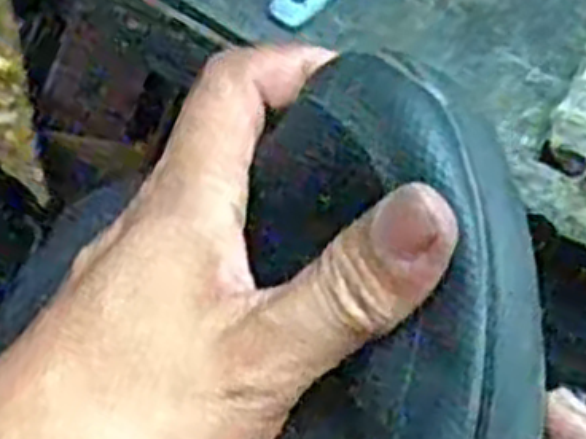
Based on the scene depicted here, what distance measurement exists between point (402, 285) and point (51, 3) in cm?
34.6

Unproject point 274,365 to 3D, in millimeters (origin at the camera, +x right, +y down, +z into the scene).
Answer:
(-4, 32, 252)

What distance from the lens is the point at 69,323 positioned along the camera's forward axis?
25.5 centimetres

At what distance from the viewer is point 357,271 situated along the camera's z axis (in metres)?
0.251

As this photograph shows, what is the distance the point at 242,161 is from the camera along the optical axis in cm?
29.0

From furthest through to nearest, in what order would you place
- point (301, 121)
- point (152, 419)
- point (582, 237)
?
point (582, 237), point (301, 121), point (152, 419)

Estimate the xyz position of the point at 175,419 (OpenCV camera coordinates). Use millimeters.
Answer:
(-25, 42, 245)

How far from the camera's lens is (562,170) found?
0.434 m

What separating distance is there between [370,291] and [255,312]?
0.028 meters

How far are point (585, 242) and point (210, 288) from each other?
8.34 inches

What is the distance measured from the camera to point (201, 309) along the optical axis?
0.259m

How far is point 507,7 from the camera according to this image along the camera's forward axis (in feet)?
1.575

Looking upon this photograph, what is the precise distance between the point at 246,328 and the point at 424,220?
0.049 metres

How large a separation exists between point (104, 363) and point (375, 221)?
6.6 cm

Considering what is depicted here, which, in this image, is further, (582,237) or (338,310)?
(582,237)

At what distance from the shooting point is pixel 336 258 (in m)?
0.255

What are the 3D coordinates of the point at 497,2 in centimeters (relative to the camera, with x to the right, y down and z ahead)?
(8.7, -9.3, 48.1)

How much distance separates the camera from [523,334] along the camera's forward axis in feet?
0.807

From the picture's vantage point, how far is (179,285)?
0.261 metres

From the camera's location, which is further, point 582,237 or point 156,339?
point 582,237

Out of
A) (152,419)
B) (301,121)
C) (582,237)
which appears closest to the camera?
(152,419)

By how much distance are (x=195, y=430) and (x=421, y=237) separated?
0.064 m
